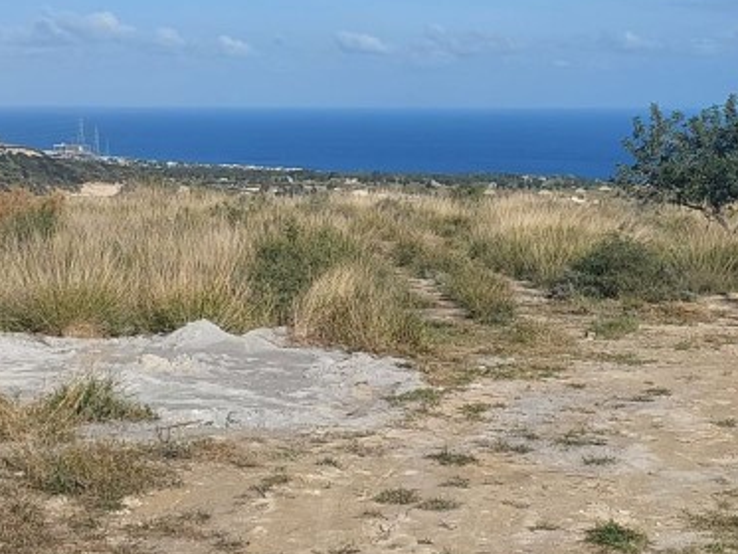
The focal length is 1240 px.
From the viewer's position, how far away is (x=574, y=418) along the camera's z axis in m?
9.00

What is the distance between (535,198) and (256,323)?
47.8ft

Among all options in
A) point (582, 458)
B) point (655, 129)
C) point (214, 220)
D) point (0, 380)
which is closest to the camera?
point (582, 458)

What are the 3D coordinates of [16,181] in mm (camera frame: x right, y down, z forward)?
(-8679, -2379, 31049)

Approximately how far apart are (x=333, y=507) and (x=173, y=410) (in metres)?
2.37

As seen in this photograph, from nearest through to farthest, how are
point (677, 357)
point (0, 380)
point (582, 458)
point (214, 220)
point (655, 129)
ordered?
point (582, 458) < point (0, 380) < point (677, 357) < point (214, 220) < point (655, 129)

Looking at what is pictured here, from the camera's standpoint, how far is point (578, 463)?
769cm

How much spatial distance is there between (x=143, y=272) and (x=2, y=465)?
559 centimetres

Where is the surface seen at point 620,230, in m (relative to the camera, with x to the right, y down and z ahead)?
(3.98, -0.73, 19.44)

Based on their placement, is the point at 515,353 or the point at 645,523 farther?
the point at 515,353

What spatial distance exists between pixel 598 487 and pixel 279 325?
17.8ft

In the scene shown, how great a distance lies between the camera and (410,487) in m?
7.08

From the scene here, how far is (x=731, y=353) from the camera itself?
11.9 m

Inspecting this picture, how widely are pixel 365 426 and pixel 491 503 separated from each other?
1980 mm

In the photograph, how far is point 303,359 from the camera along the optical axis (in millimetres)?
10732

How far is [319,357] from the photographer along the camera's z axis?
1082 centimetres

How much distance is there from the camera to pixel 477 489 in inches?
278

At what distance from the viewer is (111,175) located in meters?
40.7

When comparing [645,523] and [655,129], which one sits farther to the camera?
[655,129]

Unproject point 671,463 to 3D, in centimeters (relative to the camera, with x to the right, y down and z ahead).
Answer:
(190, 117, 774)

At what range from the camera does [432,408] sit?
920 centimetres

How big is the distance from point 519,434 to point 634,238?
999 cm

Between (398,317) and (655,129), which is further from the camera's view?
(655,129)
